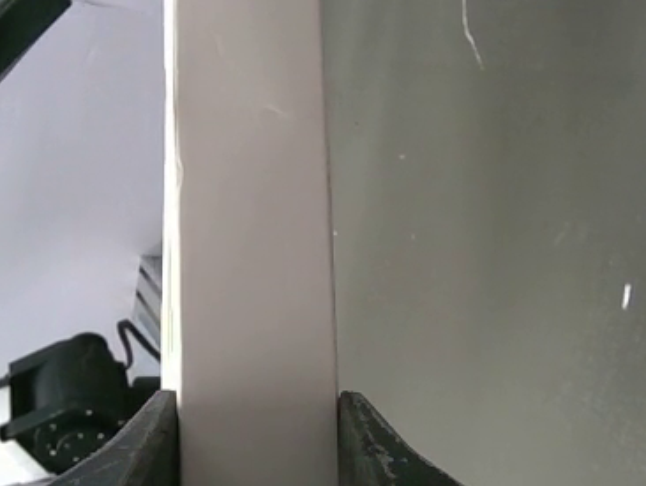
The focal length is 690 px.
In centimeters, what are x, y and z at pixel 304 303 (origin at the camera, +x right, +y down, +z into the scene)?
(-0.4, 1.2, 13.6)

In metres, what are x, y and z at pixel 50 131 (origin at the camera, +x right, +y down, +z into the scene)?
(-0.286, -0.116, 0.721)

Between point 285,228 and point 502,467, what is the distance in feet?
0.57

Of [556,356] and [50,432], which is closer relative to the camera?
[556,356]

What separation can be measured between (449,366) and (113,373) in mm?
277

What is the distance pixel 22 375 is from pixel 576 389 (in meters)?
0.37

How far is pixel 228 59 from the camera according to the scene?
0.14 meters

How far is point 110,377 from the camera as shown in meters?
0.47

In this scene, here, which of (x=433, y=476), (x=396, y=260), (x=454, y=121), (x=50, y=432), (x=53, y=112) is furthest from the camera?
(x=53, y=112)

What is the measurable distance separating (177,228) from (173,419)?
0.121 feet

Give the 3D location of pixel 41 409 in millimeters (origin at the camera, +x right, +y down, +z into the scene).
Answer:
(-187, 110, 440)

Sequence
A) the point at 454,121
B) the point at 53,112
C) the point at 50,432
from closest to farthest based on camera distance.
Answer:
the point at 454,121 < the point at 50,432 < the point at 53,112

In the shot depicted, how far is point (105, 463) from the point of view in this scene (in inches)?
3.82

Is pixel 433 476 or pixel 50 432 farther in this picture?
pixel 50 432

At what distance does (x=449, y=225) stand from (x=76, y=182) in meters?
0.55

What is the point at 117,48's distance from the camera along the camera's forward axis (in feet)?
2.39

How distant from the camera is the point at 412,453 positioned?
4.13 inches

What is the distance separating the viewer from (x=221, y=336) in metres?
0.13

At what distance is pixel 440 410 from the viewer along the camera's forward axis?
0.30m

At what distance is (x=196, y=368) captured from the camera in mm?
130

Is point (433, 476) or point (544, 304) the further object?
point (544, 304)

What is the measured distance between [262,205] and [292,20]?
4.0cm

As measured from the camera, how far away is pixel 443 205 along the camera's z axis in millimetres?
310
